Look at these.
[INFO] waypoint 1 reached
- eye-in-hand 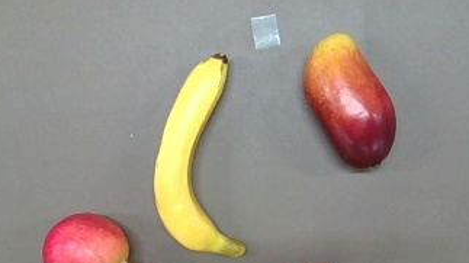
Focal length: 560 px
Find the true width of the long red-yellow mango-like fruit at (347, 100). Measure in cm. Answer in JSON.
{"estimate_cm": 6.3}

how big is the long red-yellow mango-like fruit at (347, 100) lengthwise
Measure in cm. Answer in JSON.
{"estimate_cm": 11.4}

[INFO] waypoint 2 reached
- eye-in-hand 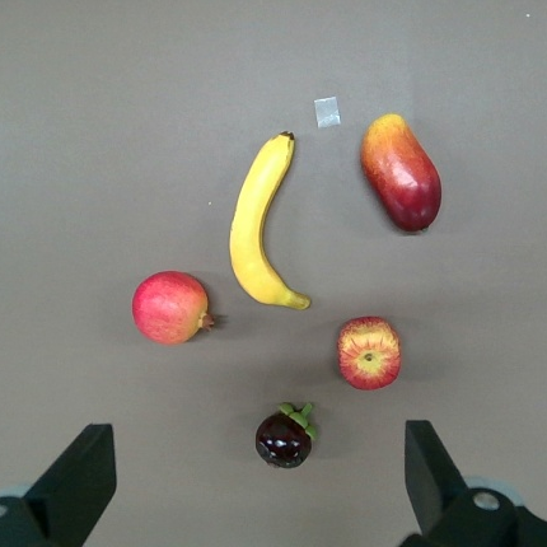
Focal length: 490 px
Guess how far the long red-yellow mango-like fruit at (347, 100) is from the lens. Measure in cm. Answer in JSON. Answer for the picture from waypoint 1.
{"estimate_cm": 47.7}

